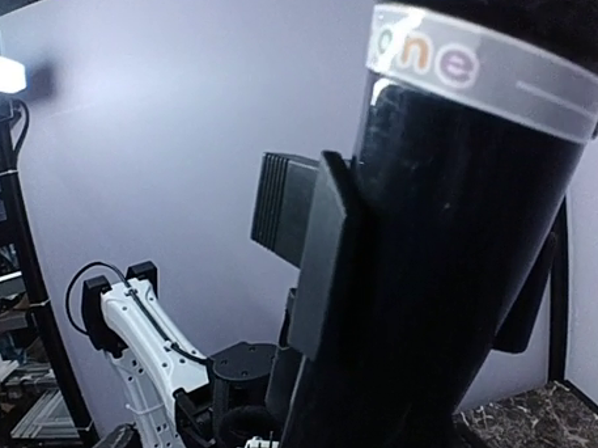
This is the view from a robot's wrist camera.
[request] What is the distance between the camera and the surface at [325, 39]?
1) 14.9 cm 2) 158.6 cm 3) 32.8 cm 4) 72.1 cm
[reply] 4)
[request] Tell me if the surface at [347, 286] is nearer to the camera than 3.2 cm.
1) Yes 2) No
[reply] 2)
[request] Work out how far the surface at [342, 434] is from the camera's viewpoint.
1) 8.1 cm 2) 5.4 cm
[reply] 1)
